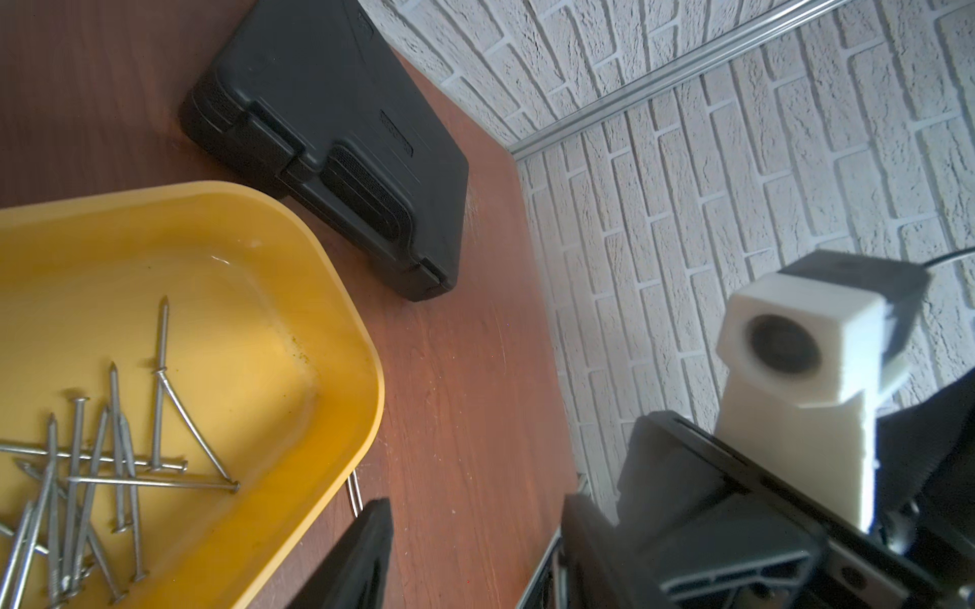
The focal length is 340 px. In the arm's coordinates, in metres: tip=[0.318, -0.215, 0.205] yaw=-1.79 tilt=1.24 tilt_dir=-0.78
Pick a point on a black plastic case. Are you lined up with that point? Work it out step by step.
Black plastic case: pixel (306, 106)
Going straight down, the gripper lands at: (190, 501)
Offset right in the picture ≈ -0.029 m, ignoring height (the point only appears right of the landing spot because of the viewpoint)
Offset up in the picture ≈ 0.222 m
Picture right, in the arm's axes = (cos(yaw), sin(yaw)) = (cos(-1.79), sin(-1.79)) = (-0.217, -0.976)
Picture up, in the arm's axes = (-sin(yaw), cos(yaw)) = (0.976, -0.217)
Move = offset right · picture right + offset up · picture up = -0.029 · (-0.217, -0.976) + 0.222 · (0.976, -0.217) = (0.223, -0.020) m
Target = tip + move = (0.318, -0.215) + (0.223, -0.020) = (0.541, -0.235) m
Length of the move = √(0.223² + (-0.020)²) = 0.224 m
Lined up (within 0.02 m)? 0.224 ≥ 0.02, so no
